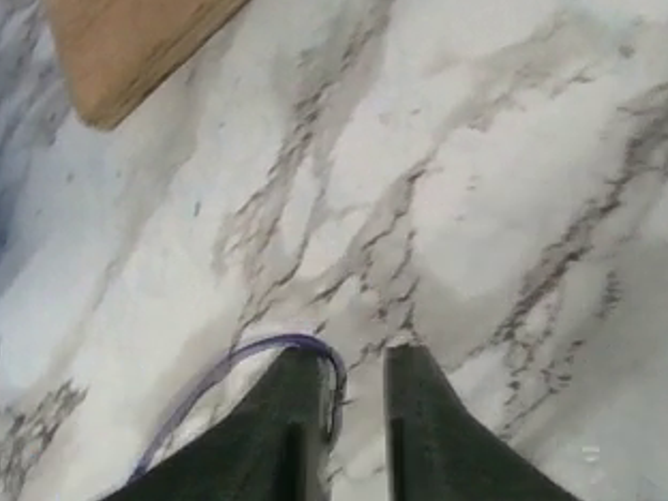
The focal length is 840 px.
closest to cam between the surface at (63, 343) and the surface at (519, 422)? surface at (519, 422)
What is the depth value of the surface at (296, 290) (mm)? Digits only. 251
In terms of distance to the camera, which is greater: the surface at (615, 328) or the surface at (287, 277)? surface at (287, 277)
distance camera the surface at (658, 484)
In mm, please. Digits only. 182
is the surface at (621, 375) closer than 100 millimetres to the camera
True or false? False
